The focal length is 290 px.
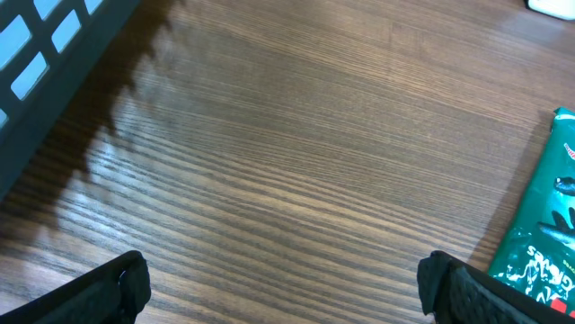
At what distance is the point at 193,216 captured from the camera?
7.47 inches

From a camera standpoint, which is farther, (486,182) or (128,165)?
(486,182)

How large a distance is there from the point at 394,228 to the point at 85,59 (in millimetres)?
257

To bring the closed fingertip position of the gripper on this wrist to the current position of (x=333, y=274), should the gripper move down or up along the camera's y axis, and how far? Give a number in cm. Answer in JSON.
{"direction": "down", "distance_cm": 4.0}

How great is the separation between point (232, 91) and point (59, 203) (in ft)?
0.464

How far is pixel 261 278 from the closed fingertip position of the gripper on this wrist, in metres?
0.096

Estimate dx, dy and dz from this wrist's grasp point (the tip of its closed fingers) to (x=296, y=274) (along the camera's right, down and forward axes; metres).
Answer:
(0.006, 0.038, 0.092)

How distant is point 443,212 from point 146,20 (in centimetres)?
30.0

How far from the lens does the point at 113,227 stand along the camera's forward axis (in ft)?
0.583

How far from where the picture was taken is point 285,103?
9.67 inches

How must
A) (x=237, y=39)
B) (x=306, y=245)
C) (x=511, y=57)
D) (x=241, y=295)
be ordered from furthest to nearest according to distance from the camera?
(x=511, y=57) → (x=237, y=39) → (x=306, y=245) → (x=241, y=295)

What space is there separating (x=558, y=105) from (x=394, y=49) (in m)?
0.195

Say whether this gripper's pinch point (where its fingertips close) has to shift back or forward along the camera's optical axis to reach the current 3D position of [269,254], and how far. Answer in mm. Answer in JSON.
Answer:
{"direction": "forward", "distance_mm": 94}

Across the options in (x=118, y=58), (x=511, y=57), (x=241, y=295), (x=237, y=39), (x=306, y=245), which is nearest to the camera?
(x=241, y=295)

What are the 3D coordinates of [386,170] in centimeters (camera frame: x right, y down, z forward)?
(8.0, 0.6, 23.5)

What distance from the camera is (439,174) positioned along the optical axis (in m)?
0.244

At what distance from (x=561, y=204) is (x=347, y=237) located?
186 mm

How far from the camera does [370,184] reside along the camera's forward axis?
0.226m

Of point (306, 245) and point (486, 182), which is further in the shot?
point (486, 182)

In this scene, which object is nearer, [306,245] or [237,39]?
[306,245]

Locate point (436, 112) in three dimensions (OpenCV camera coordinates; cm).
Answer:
(14.1, -4.8, 27.7)

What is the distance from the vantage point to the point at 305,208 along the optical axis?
20.7cm

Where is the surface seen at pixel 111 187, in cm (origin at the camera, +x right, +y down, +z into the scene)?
(-11.4, 1.6, 18.8)

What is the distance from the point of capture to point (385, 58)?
11.74 inches

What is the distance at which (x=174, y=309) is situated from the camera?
0.542ft

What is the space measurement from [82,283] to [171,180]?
133mm

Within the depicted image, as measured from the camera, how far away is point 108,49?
23.5 centimetres
